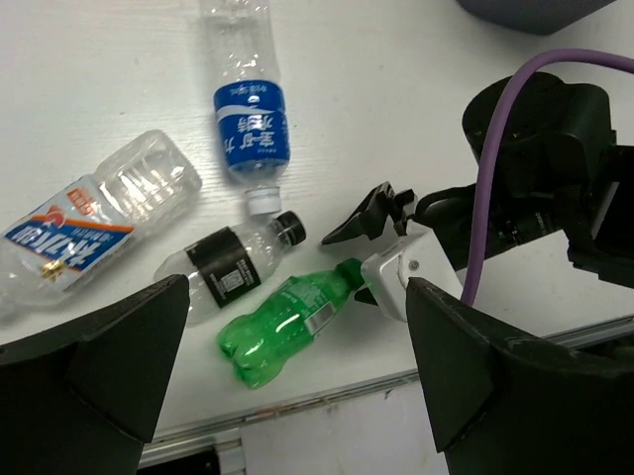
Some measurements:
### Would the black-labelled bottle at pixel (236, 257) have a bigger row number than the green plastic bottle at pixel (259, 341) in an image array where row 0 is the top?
no

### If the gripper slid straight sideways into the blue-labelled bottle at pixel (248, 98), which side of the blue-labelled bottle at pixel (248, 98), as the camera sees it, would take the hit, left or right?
right

